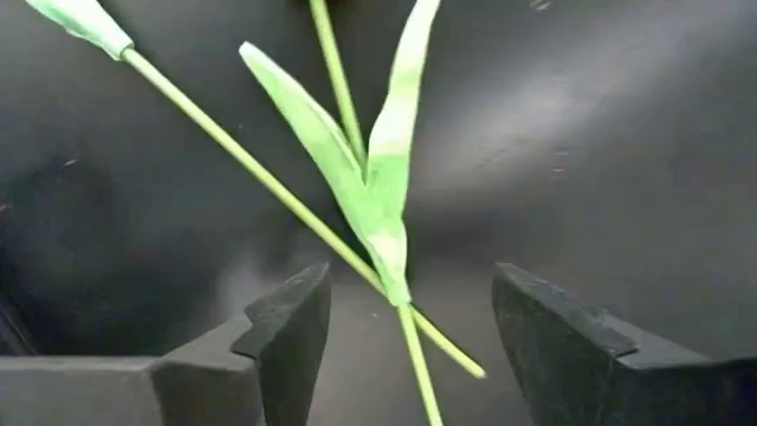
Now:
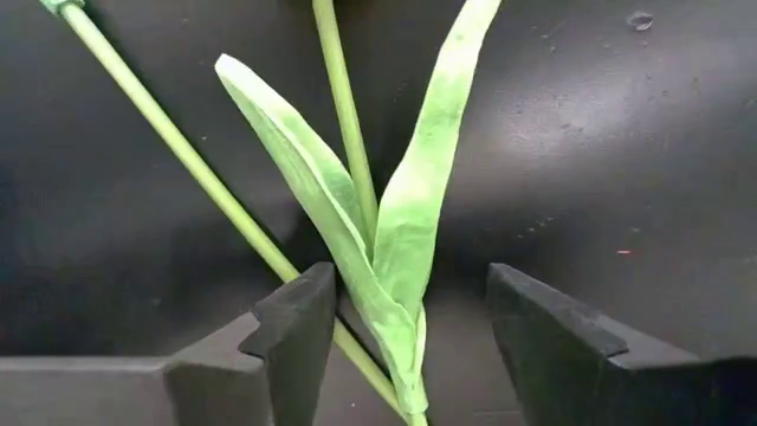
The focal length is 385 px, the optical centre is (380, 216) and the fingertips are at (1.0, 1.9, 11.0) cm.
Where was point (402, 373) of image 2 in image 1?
[389, 273]
